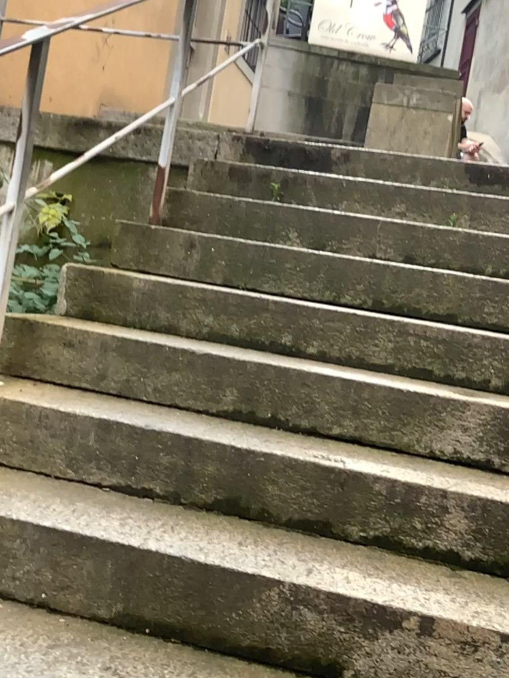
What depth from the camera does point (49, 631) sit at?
66.9 inches

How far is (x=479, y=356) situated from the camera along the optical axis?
8.30 feet

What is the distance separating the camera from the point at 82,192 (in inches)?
148

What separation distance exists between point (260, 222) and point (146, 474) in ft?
4.78

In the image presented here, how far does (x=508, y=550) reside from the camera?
1900mm

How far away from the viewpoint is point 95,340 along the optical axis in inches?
98.3

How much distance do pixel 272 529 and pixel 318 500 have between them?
0.12m

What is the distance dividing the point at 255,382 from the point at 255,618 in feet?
2.60

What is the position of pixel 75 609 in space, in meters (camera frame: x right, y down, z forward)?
(-0.35, 0.53, 1.80)

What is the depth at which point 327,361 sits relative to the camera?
2.59 m

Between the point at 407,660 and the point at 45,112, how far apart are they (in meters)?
4.03

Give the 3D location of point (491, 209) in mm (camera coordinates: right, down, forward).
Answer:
(913, -498, 3397)

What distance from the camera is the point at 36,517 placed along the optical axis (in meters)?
1.83

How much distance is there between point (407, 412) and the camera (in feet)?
7.47

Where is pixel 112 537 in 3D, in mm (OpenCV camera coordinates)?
(-277, 390, 1791)

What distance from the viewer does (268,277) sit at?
2.97 m
